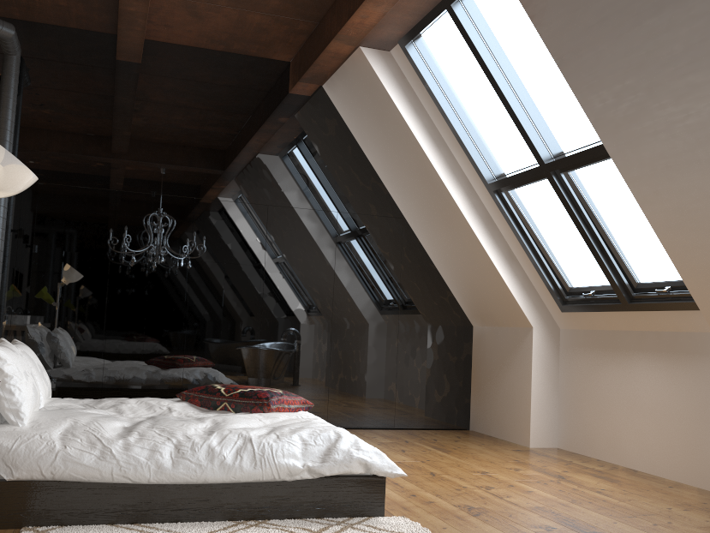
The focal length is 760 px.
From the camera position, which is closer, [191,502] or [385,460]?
[191,502]

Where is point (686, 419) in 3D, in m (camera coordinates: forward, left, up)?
(5.06, -2.20, -1.01)

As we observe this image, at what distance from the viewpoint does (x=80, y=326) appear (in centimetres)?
633

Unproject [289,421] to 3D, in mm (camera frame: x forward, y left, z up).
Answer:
(4157, 361, -847)

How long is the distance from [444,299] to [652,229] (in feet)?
8.97

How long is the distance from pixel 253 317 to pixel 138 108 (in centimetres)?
209

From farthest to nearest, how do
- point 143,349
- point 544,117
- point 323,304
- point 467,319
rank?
point 467,319, point 323,304, point 143,349, point 544,117

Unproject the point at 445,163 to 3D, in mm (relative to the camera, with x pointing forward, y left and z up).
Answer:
(6281, -750, 853)

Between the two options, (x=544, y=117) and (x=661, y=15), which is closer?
(x=661, y=15)

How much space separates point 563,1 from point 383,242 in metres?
3.53

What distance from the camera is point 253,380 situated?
22.2 ft

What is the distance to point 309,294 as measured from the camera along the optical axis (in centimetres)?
697

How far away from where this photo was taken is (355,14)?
522cm

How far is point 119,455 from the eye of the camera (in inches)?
131

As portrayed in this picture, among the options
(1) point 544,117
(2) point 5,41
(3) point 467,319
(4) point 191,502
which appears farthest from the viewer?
(3) point 467,319

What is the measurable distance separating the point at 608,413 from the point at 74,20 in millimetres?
5354

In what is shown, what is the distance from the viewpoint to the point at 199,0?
19.1 ft

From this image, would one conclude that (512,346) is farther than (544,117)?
Yes

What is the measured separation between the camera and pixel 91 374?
249 inches

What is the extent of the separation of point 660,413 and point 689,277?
1289mm

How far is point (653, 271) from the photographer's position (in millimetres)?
5176

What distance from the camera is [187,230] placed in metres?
6.66

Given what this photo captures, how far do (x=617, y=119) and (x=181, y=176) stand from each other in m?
3.88
